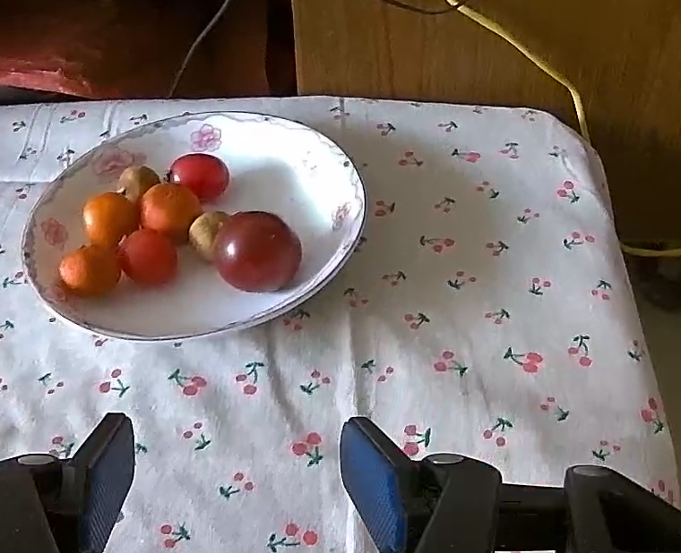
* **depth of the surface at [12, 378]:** 12 inches
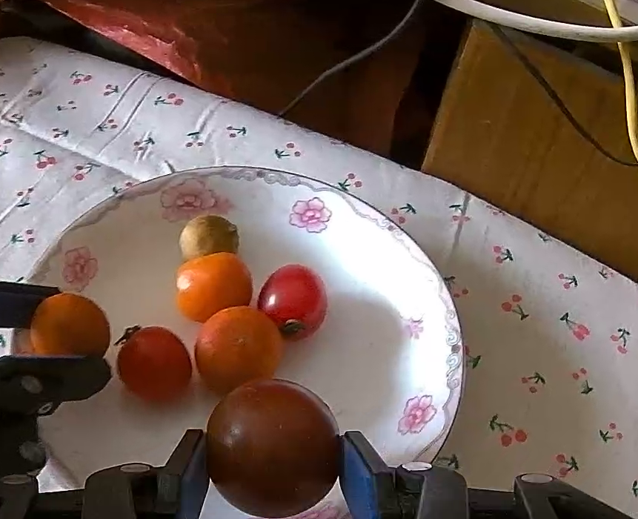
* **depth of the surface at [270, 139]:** 12 inches
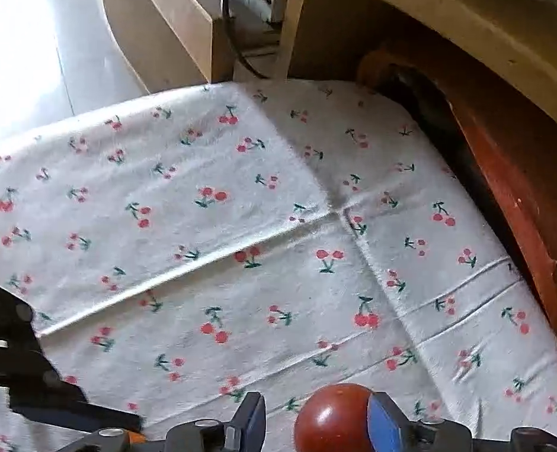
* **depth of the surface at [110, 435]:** 3 inches
